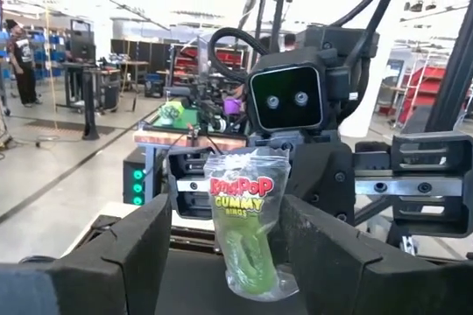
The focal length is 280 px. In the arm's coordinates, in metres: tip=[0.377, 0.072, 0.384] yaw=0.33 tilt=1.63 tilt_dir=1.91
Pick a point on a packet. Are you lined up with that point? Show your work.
Packet: at (244, 222)
Going straight down, the gripper lands at: (228, 209)
Gap right in the picture ≈ 0.007 m
Gap up in the picture ≈ -0.001 m
Picture right, in the arm's axes = (cos(yaw), sin(yaw)) = (cos(0.33), sin(0.33)) = (0.946, 0.324)
Picture up, in the arm's axes = (-sin(yaw), cos(yaw)) = (-0.324, 0.946)
Move = gap right * picture right + gap up * picture up = 0.007 * (0.946, 0.324) + (-0.001) * (-0.324, 0.946) = (0.007, 0.001) m
Target = tip + move = (0.377, 0.072) + (0.007, 0.001) = (0.384, 0.073) m
Length of the move = sqrt(0.007^2 + 0.001^2) = 0.007 m
Lined up (within 0.02 m)? 0.007 < 0.02, so yes
